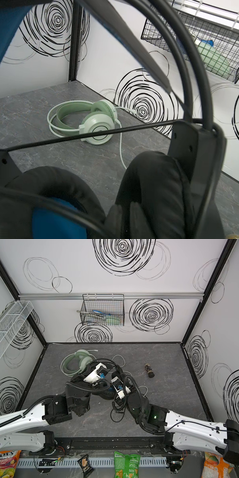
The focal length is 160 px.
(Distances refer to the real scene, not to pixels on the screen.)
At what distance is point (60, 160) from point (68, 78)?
553 mm

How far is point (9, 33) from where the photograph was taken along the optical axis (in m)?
0.114

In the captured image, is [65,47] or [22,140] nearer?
[22,140]

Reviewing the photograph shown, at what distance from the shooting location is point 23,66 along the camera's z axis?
2.198ft

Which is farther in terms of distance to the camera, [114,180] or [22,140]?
[22,140]

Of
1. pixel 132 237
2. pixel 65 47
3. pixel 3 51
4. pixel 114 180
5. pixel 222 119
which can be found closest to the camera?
pixel 132 237

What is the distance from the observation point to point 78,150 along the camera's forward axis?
489mm

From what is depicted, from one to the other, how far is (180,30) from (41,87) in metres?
0.811

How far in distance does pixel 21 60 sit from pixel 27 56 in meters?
0.028

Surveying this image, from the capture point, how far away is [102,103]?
54.6 cm

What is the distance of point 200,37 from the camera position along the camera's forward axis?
500 millimetres

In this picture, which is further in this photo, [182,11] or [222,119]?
[222,119]

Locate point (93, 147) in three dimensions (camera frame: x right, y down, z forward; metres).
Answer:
(-0.082, 0.083, 0.515)

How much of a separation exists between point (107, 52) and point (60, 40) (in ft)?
0.713

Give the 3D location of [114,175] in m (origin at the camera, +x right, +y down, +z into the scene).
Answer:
(-0.014, 0.146, 0.451)

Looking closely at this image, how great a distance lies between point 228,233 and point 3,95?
2.822ft

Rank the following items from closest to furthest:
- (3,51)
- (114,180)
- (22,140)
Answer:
(3,51) < (114,180) < (22,140)

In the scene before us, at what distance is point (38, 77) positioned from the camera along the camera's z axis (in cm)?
74.7

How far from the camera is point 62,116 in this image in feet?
1.861

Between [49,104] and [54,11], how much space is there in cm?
36.5

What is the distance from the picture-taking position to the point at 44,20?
655 millimetres

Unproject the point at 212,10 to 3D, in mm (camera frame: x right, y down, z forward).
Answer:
(265, -291, 448)

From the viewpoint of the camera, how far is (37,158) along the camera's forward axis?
435mm
